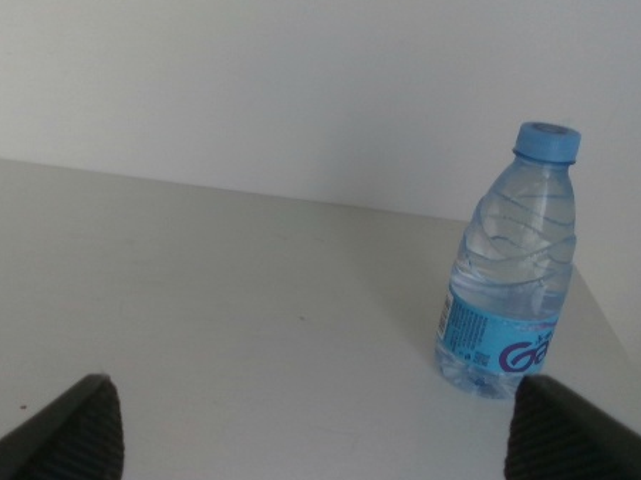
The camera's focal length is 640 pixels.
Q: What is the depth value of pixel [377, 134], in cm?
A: 61.8 centimeters
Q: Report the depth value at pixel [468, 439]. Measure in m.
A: 0.363 meters
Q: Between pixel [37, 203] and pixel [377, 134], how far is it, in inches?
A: 12.7 inches
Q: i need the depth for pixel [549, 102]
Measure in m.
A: 0.592 meters
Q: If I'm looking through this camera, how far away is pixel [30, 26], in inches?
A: 23.0 inches
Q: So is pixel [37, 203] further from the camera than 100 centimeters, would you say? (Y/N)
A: N
